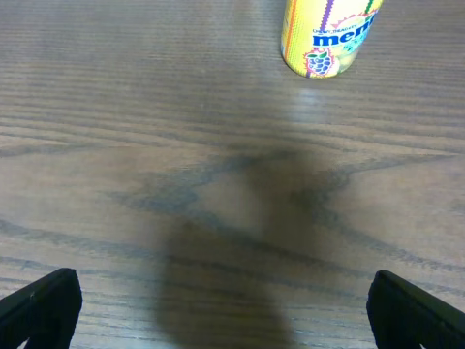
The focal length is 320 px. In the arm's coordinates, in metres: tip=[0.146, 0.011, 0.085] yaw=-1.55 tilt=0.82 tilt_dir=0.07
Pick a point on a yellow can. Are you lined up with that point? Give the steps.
Yellow can: at (327, 24)
Spot straight below the gripper: (228, 290)
Error right in the picture ≈ 0.062 m
Error up in the picture ≈ 0.147 m
Picture right, in the arm's axes = (cos(yaw), sin(yaw)) = (cos(-1.55), sin(-1.55)) = (0.021, -1.000)
Picture up, in the arm's axes = (-sin(yaw), cos(yaw)) = (1.000, 0.021)
Move = error right · picture right + error up · picture up = 0.062 · (0.021, -1.000) + 0.147 · (1.000, 0.021) = (0.148, -0.059) m
Goal = tip + move = (0.146, 0.011) + (0.148, -0.059) = (0.294, -0.048) m
Distance to move = √(0.148² + (-0.059)²) = 0.159 m
Lined up (within 0.02 m)? 0.159 ≥ 0.02, so no
